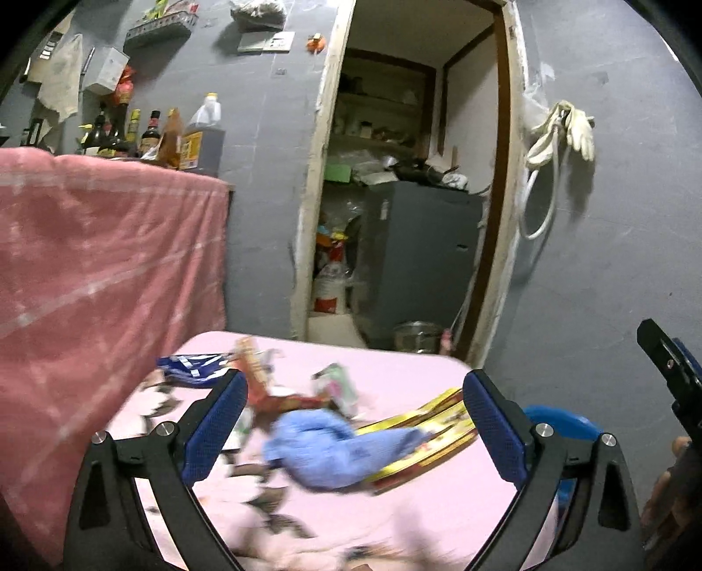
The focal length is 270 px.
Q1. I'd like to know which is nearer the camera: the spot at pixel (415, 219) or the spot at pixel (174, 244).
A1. The spot at pixel (174, 244).

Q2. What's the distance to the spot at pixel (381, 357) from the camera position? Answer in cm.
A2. 40.7cm.

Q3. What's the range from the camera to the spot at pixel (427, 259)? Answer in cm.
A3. 123.3cm.

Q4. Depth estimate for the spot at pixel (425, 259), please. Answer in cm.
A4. 123.2cm.

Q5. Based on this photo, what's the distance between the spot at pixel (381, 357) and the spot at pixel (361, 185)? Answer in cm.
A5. 170.1cm.

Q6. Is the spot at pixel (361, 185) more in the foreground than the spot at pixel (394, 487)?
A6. No.

